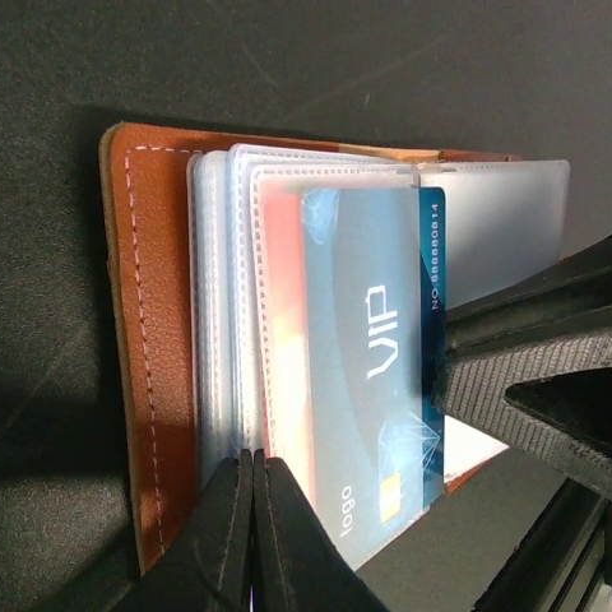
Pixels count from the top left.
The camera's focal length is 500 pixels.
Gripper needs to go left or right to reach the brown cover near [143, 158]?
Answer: left
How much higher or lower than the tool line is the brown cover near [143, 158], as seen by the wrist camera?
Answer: 5.8cm up
